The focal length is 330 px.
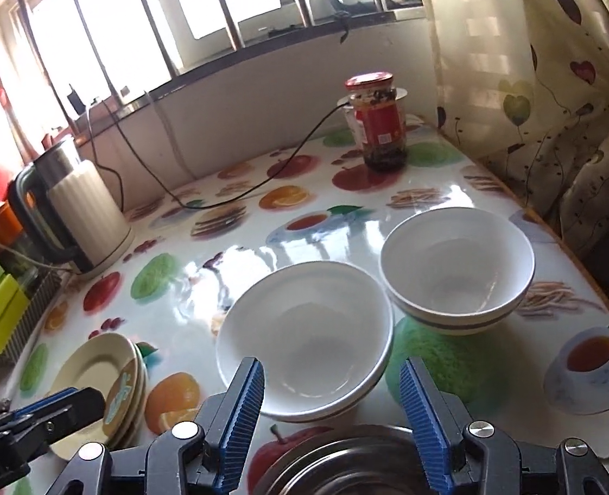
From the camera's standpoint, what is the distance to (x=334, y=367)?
201 millimetres

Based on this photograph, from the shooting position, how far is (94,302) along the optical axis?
0.45 m

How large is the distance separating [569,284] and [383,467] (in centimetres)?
21.6

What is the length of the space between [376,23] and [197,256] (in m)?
0.53

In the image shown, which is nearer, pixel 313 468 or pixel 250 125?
pixel 313 468

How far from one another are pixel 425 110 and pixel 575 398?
615 millimetres

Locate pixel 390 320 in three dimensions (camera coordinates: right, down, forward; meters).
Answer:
(0.048, 0.040, 0.178)

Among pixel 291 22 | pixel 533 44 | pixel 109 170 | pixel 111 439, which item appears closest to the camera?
pixel 111 439

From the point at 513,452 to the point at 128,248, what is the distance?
62.4 cm

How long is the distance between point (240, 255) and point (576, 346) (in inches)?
14.42

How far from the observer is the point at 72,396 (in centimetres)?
13.5

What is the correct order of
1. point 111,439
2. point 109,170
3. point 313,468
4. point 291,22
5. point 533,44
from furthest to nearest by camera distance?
point 109,170
point 291,22
point 533,44
point 111,439
point 313,468

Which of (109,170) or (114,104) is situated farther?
(109,170)

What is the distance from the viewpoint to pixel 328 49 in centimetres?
55.7

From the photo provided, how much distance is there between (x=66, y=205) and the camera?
44.7cm

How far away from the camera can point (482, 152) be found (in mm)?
504

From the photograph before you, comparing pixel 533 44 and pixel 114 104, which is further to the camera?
pixel 114 104

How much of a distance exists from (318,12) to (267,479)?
2.415ft

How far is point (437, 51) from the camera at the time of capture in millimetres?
476

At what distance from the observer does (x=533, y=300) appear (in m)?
0.22

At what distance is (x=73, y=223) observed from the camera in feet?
1.52

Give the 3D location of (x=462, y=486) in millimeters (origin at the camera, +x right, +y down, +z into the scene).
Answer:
(35, 53, 54)

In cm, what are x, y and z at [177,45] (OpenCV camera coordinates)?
(-28.2, -44.3, 59.5)
